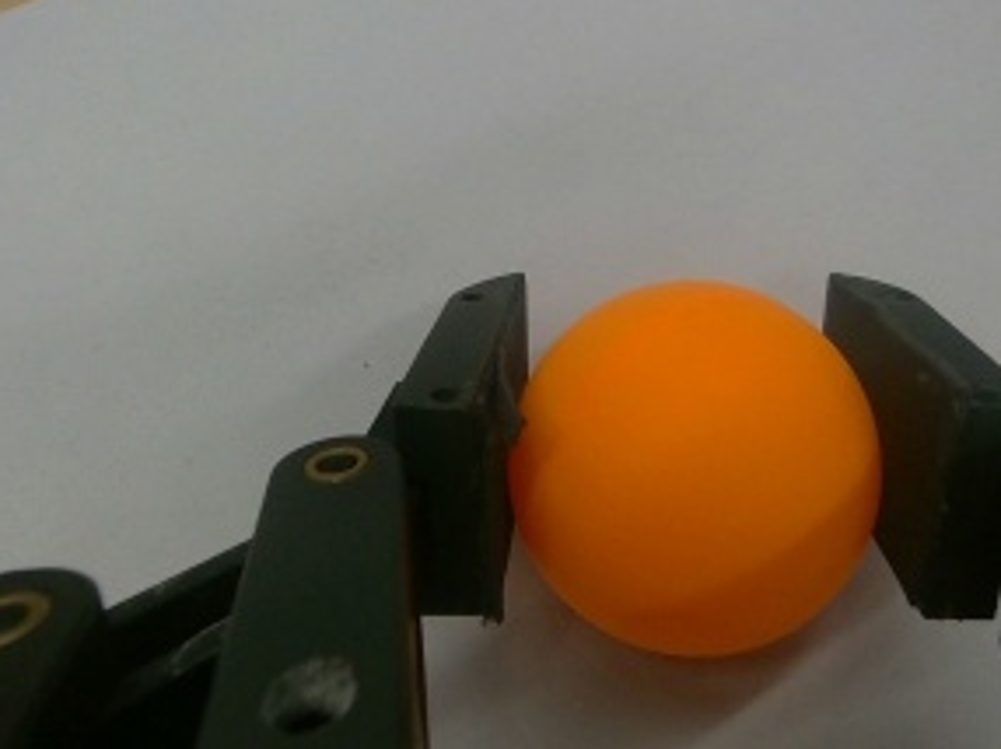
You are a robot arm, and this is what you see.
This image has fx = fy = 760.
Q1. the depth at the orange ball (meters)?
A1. That's 0.07 m.

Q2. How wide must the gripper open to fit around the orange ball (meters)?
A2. It measures about 0.04 m.

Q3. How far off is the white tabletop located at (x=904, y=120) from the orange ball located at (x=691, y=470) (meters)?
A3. Around 0.10 m, point to point.

